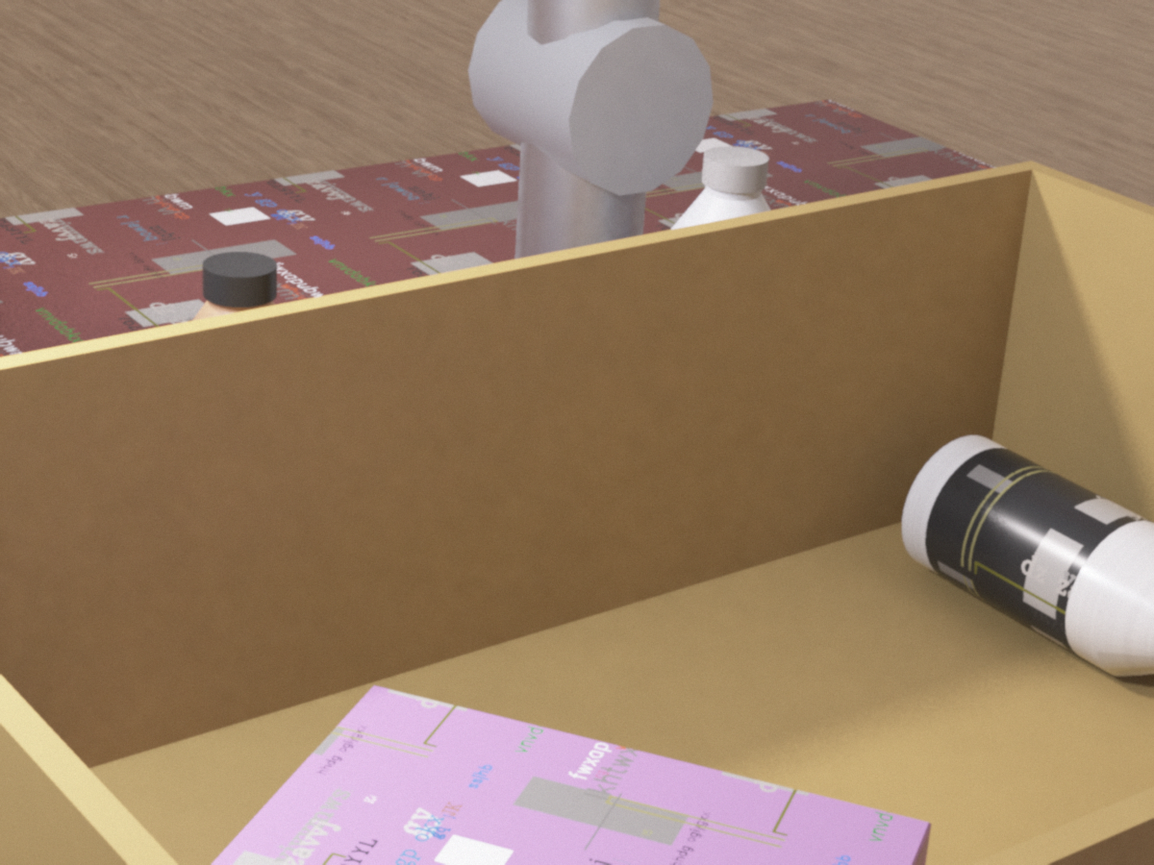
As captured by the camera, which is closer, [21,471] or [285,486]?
[21,471]

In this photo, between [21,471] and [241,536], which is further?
[241,536]

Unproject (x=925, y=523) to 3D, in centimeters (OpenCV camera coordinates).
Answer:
(15.3, 4.0, 101.1)

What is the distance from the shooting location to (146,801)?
0.841 meters

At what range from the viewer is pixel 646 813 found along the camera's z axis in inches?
29.47

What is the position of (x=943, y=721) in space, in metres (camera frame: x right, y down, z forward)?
(0.148, 0.116, 0.926)

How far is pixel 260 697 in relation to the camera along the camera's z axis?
2.935 ft

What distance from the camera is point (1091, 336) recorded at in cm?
104.5

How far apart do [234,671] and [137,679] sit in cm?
4.2

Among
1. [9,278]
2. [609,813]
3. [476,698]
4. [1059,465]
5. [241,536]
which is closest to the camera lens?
[609,813]

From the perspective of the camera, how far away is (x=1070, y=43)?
5037 millimetres

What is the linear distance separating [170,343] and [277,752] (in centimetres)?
16.9

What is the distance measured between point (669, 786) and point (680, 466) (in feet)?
0.808

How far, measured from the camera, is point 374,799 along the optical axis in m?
0.747

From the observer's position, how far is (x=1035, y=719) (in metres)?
0.932

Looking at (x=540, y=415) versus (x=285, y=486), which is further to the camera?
(x=540, y=415)

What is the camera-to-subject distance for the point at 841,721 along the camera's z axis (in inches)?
36.28

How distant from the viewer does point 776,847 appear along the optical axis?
73.6cm

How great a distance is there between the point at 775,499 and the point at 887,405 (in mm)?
71

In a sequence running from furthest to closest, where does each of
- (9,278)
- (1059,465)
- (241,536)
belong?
(9,278) > (1059,465) > (241,536)

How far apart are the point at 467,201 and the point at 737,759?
0.676 meters

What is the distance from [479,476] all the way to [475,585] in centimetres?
5.0

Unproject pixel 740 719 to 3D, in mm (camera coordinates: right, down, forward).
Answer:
(65, 115, 918)
